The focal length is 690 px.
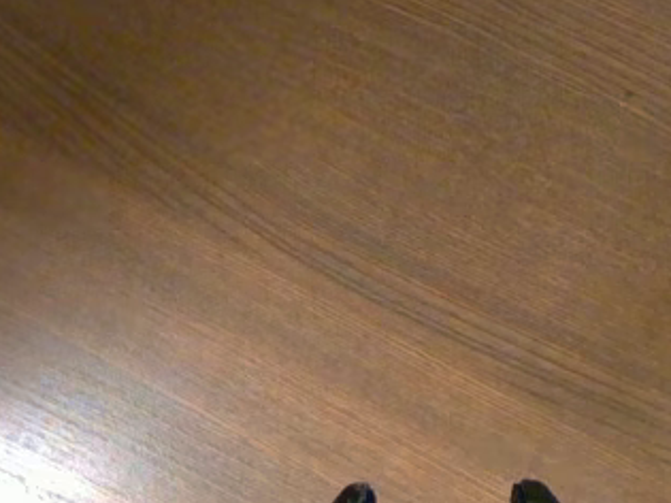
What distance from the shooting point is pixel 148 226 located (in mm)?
454

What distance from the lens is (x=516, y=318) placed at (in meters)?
0.391

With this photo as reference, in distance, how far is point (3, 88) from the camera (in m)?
0.487

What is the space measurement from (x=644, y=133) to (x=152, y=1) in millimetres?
317

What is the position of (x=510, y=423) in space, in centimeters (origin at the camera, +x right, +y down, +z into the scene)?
(10.1, 9.9, 38.7)

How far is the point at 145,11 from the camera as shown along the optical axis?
1.532 feet

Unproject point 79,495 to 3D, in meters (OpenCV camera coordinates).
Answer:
(-0.154, 0.151, 0.451)

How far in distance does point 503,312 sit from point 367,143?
130 millimetres

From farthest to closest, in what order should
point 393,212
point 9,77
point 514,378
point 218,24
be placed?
point 9,77
point 218,24
point 393,212
point 514,378

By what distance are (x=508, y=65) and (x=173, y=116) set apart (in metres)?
0.209

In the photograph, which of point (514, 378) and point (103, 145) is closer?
point (514, 378)

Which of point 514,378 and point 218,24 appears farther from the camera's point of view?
point 218,24

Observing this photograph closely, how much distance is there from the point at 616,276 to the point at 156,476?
0.988 feet

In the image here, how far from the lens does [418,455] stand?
0.399 meters

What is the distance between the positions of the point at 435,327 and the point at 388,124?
12.5cm

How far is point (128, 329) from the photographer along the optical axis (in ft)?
1.481

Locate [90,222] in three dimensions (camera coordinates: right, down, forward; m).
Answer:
(-0.150, -0.017, 0.464)

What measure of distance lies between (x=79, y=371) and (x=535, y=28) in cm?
34.9

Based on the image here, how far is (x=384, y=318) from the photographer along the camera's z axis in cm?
41.1

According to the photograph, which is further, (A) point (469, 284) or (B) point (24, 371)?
(B) point (24, 371)

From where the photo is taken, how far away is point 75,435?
45.4 centimetres

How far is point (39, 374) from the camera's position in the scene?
464 millimetres

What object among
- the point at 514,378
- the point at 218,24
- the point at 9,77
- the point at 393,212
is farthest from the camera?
the point at 9,77
